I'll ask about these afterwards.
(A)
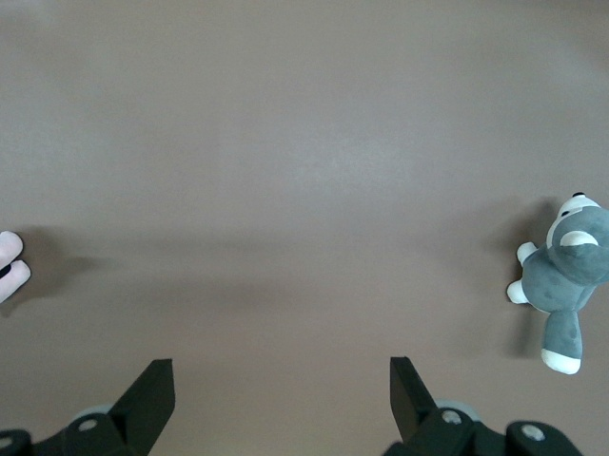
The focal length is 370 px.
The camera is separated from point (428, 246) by 0.646 m.
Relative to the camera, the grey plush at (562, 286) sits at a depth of 0.565 m.
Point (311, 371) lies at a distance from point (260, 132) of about 0.429 m.
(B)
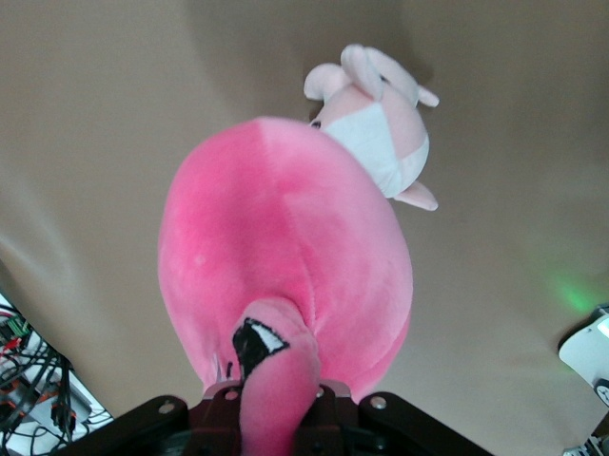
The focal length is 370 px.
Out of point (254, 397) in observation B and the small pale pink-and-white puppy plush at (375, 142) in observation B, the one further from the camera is the small pale pink-and-white puppy plush at (375, 142) in observation B.
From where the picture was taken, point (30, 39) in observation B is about 0.351 m away.
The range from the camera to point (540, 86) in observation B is 0.434 m.
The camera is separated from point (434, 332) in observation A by 0.661 m.
